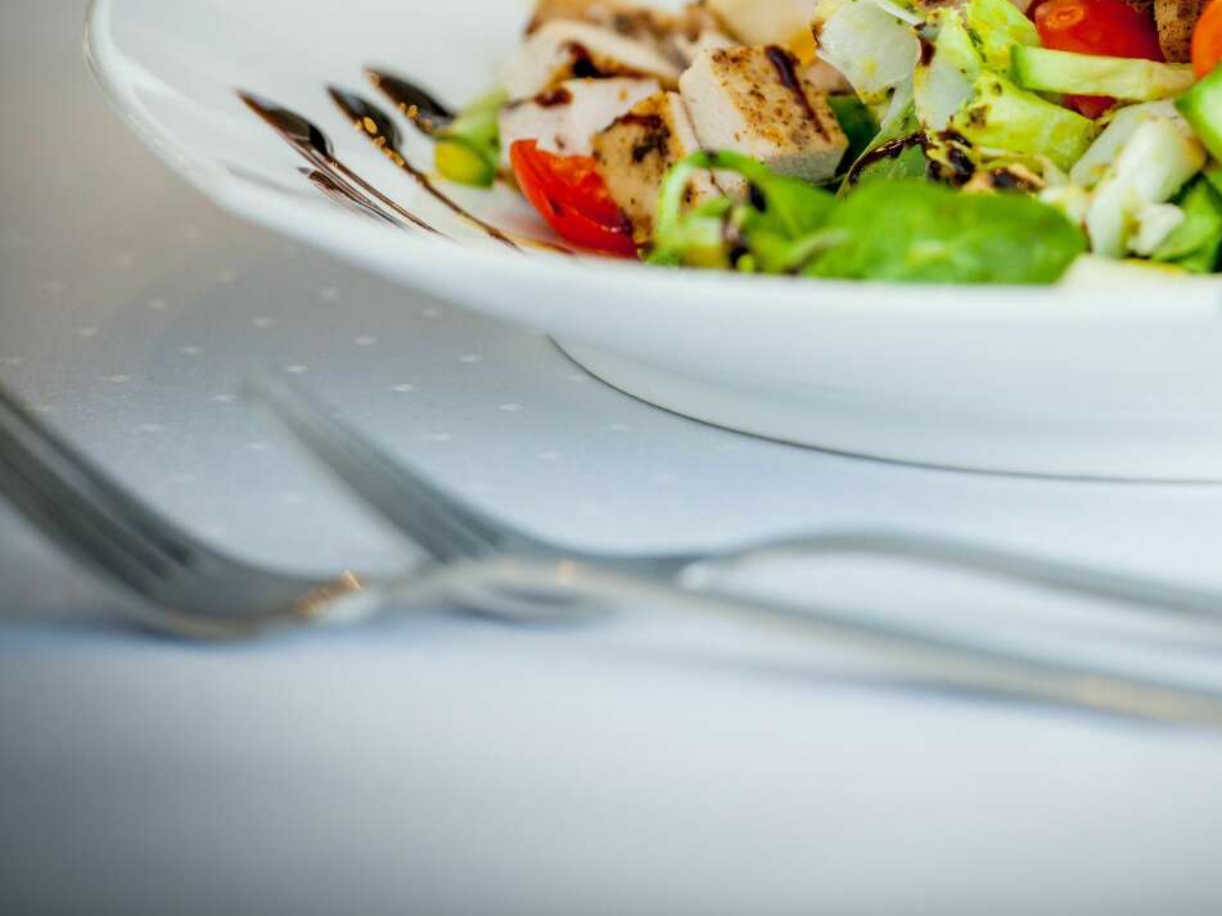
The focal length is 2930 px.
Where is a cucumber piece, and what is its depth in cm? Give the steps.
Pixel: (1098, 75)
Edge pixels: (1013, 66), (1193, 82)
Apparent size = √((1193 − 1013)² + (82 − 66)²) = 181 px
True size ≈ 2.6 cm
Depth = focal length × true size ÷ apparent size = 2930 × 2.6 ÷ 181 = 42.1 cm
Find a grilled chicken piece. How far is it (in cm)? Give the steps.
Pixel: (581, 58)
Edge pixels: (501, 66), (676, 63)
Apparent size = √((676 − 501)² + (66 − 63)²) = 175 px
True size ≈ 3.0 cm
Depth = focal length × true size ÷ apparent size = 2930 × 3.0 ÷ 175 = 50.2 cm
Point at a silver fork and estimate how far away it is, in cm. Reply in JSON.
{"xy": [1083, 580], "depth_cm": 33.7}
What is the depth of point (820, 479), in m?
0.391
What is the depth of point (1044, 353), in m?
0.346
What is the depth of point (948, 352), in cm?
34.9
